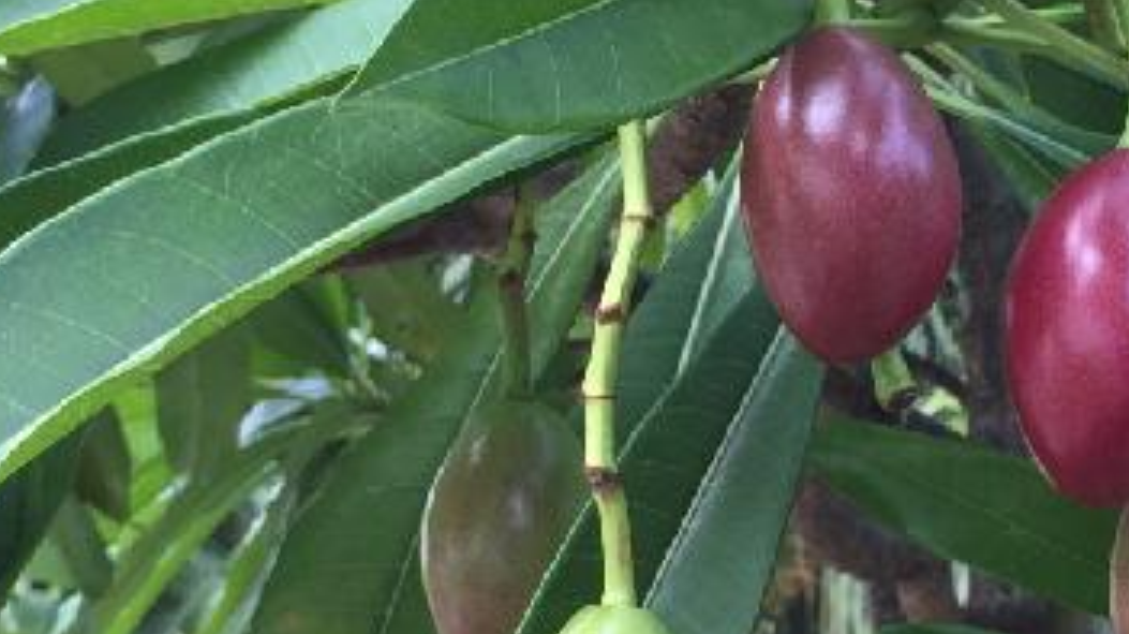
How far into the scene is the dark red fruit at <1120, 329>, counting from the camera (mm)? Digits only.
799
